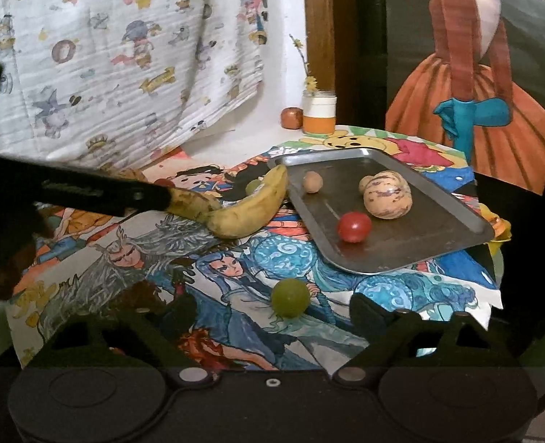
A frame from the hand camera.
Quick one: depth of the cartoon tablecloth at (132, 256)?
23.1 centimetres
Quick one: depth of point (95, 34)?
24.8 centimetres
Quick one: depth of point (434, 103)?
66.5 centimetres
